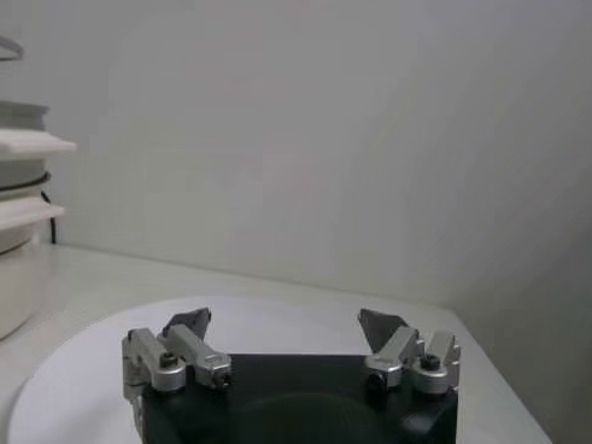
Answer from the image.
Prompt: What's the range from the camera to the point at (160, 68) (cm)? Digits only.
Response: 56.6

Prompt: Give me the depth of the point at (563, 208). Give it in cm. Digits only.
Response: 57.4

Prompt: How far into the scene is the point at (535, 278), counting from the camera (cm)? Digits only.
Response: 59.9

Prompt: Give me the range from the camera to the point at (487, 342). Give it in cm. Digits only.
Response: 62.9

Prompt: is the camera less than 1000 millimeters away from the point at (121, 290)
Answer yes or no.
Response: Yes.

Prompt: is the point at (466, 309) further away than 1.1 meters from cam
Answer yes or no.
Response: No.

